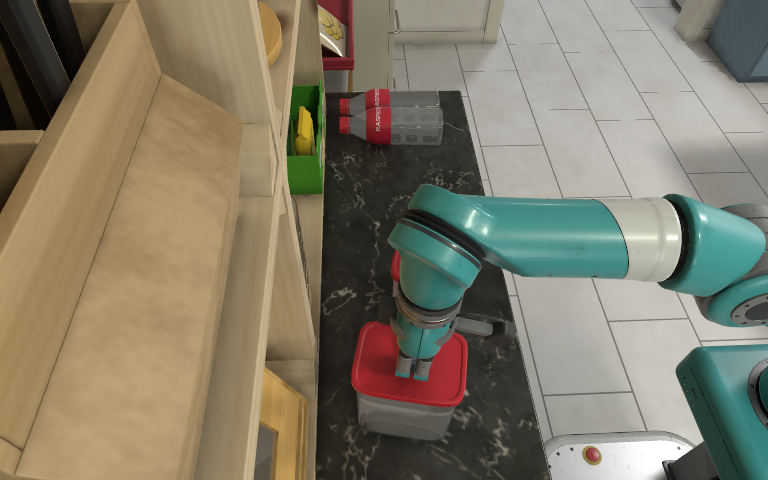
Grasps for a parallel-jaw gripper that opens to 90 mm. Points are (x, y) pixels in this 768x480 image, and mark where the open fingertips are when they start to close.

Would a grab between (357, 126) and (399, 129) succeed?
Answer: Yes

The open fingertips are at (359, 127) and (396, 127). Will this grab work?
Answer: Yes

